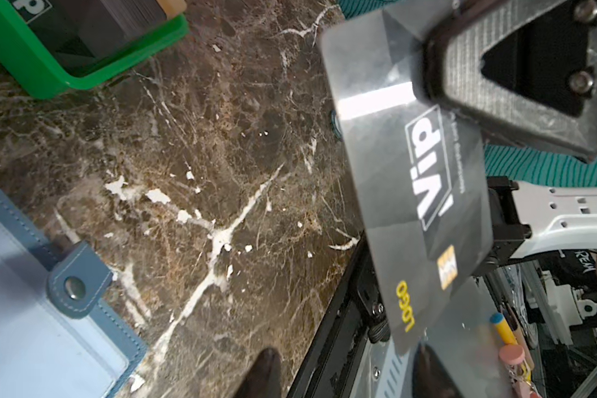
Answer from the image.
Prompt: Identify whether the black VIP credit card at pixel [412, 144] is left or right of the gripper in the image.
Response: The answer is right.

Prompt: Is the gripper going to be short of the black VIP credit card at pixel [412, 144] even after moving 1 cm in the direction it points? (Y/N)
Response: Y

